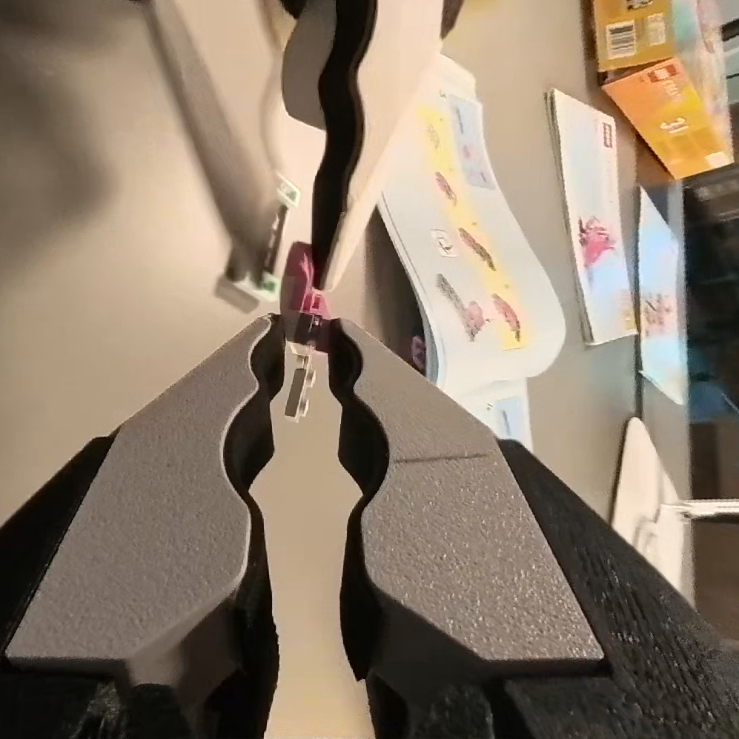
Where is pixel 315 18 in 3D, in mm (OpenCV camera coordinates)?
(-15, -92, 158)

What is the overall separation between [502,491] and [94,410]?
126 mm

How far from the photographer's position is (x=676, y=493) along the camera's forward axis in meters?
0.622

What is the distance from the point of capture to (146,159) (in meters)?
0.189

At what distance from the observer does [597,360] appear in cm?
49.5

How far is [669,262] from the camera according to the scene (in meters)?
0.691

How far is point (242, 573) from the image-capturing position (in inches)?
2.82

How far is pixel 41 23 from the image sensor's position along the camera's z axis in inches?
6.56

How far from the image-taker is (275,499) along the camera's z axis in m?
0.215

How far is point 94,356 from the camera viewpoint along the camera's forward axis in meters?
0.167

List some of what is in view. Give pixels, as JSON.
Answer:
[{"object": "thin grey plate", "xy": [297, 391]}]

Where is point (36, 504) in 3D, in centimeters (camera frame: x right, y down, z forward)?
(-4.7, 1.9, 7.9)
